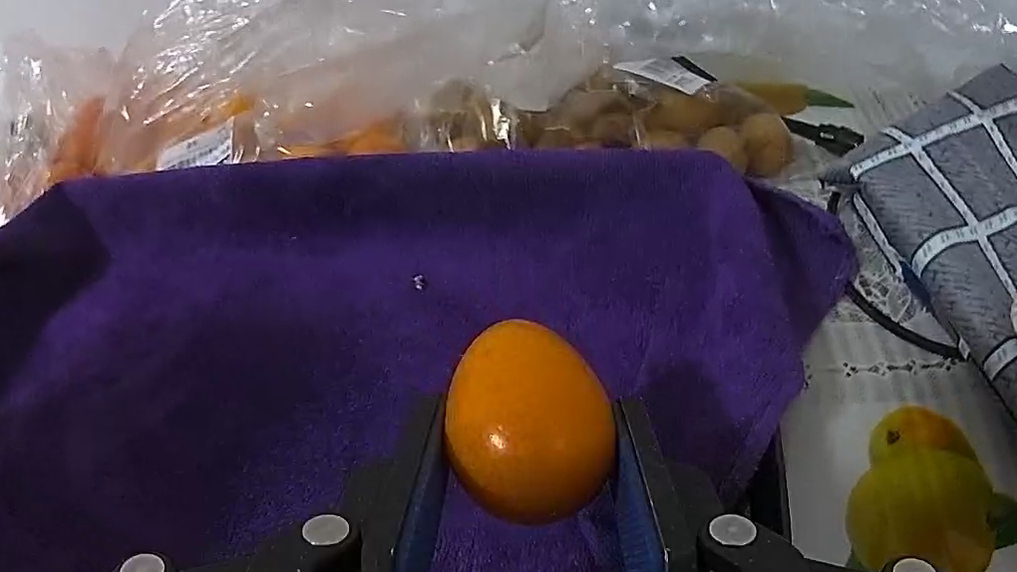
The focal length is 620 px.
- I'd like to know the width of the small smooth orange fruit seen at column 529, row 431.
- around 30mm
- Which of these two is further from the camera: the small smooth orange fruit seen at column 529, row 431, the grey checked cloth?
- the grey checked cloth
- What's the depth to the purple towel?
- around 210mm
